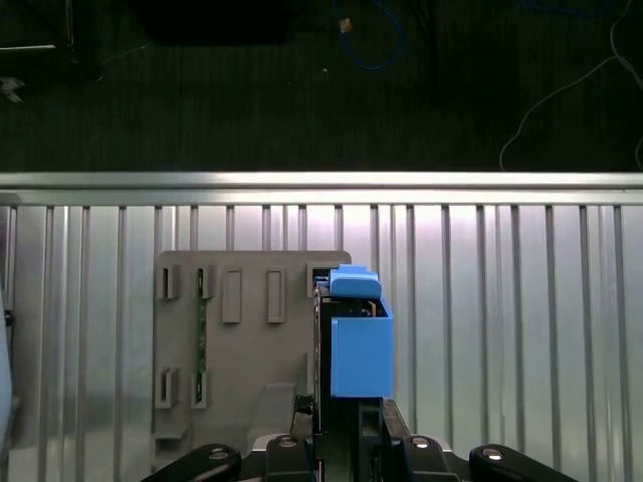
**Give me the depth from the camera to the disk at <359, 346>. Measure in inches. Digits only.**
4.7

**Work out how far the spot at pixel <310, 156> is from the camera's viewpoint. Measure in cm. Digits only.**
125.6

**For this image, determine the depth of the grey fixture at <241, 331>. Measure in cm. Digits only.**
42.2

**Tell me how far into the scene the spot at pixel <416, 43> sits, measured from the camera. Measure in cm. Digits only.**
128.9

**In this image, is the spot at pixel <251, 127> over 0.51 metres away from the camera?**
Yes

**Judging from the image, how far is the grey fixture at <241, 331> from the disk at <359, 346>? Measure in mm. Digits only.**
324

